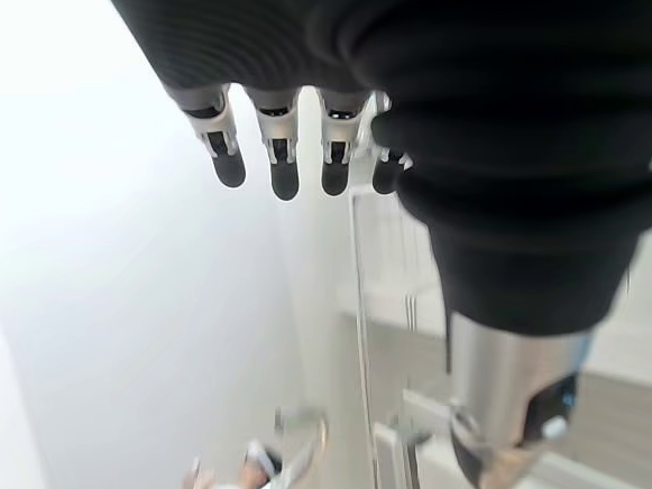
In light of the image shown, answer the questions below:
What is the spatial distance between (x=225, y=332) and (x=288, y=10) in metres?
1.460

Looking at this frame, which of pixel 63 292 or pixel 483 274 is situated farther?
pixel 63 292

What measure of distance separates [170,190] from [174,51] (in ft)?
4.316

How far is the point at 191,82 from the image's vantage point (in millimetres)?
98

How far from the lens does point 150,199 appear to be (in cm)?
123.7

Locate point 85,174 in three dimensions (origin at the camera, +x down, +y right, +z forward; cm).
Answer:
(-21.9, -75.3, 111.7)

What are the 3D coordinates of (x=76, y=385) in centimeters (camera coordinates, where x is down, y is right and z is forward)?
(43.4, -76.6, 105.5)

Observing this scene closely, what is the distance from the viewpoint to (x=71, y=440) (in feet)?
3.401

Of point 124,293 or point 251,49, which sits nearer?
point 251,49

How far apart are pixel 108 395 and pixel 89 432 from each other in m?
0.117

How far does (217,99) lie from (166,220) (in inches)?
50.01

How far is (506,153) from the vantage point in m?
0.049

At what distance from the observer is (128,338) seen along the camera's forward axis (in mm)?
1166

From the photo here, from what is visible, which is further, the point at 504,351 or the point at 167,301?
the point at 167,301

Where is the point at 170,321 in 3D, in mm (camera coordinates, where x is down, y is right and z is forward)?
(282, -571, 1263)

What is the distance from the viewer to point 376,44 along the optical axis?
0.192ft

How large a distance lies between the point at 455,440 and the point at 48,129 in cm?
135.7

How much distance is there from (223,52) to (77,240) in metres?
1.256

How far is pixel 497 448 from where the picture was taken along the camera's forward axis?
0.070 metres

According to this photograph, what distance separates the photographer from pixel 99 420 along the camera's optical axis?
3.584 feet

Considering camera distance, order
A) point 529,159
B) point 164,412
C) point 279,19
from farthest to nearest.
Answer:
point 164,412 → point 279,19 → point 529,159

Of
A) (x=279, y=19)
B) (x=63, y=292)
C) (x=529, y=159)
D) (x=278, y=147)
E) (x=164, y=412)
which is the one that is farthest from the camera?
(x=164, y=412)

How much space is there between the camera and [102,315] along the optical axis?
112.0 cm
